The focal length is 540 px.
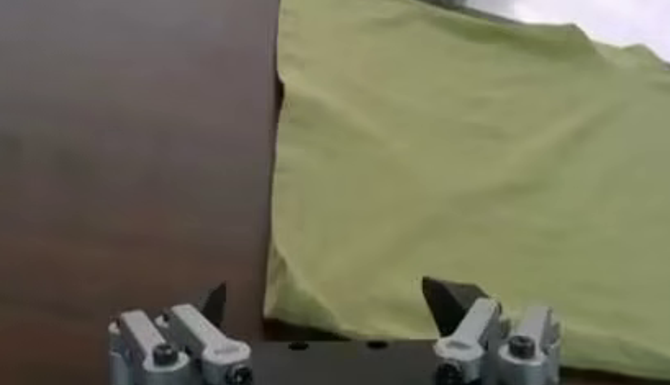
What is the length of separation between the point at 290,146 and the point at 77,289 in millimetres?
158

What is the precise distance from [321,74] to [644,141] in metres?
0.306

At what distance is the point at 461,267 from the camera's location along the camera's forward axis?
0.314 meters

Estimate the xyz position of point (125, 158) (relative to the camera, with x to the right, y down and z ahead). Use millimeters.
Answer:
(-118, -19, 296)

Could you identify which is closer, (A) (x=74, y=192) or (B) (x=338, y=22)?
(A) (x=74, y=192)

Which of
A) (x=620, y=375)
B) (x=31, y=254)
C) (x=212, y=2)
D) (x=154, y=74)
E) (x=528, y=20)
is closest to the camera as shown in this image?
(x=31, y=254)

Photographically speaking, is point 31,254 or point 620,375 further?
point 620,375

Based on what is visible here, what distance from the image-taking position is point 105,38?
1.239ft

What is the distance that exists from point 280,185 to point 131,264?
0.325 feet

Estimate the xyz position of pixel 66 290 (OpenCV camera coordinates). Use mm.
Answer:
(-116, 42, 229)

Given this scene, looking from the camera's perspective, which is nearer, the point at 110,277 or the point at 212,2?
the point at 110,277

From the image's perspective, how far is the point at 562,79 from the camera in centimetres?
55.0

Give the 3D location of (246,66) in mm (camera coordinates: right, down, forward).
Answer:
(-68, -96, 405)

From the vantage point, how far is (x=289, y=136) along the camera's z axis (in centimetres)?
35.1

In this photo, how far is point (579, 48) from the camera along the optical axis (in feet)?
2.039

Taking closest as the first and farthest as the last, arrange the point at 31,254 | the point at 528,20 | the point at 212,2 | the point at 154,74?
the point at 31,254
the point at 154,74
the point at 212,2
the point at 528,20

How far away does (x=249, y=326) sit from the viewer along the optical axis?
264 millimetres

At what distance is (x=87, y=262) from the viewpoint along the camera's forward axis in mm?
241

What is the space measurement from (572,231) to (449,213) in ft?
0.297

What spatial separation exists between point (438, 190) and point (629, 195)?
0.564 ft

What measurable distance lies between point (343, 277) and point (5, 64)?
24.8cm

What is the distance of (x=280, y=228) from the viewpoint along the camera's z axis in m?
0.290

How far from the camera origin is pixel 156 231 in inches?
10.46
